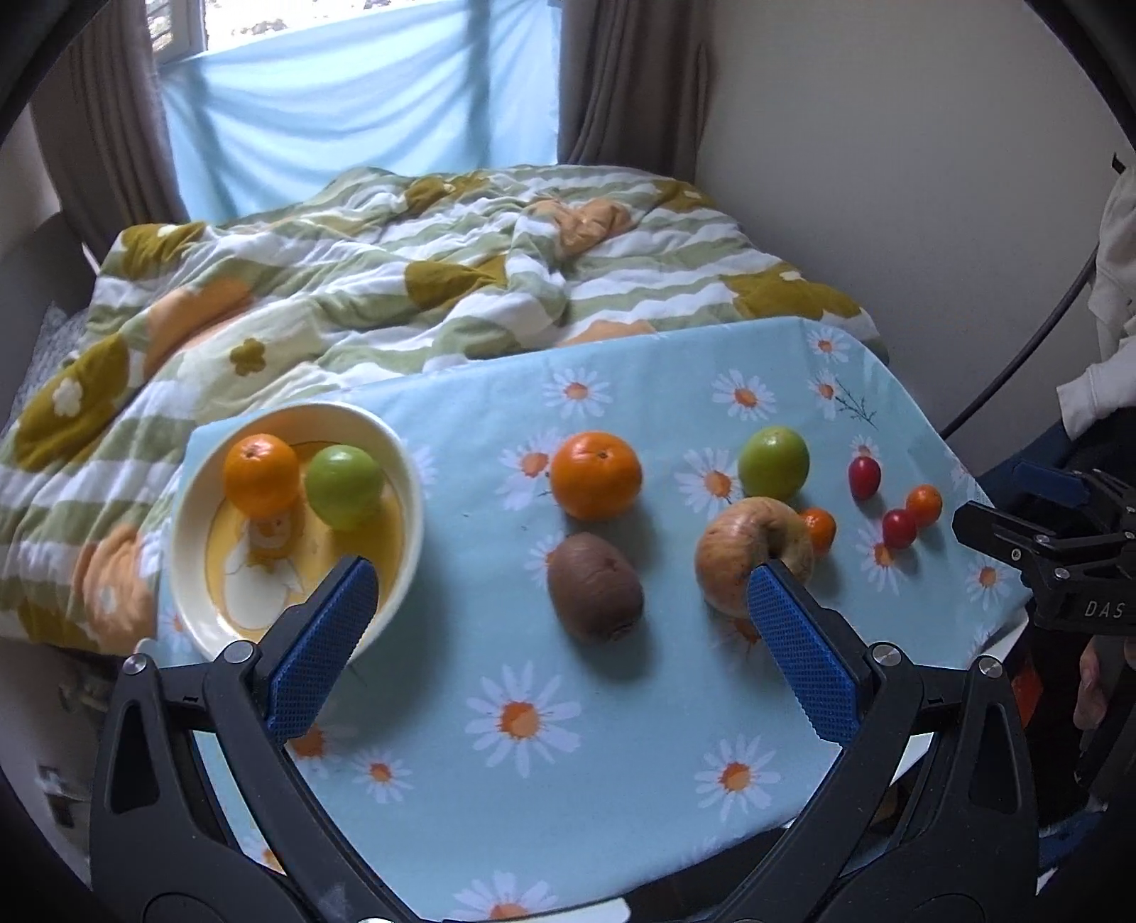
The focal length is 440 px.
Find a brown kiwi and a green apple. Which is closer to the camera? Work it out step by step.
Brown kiwi: pixel (593, 584), depth: about 22.1 cm
Green apple: pixel (774, 456), depth: about 26.5 cm
Depths: 22.1 < 26.5
Answer: brown kiwi
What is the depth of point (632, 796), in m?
0.18
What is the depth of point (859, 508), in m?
0.29
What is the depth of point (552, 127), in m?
1.25
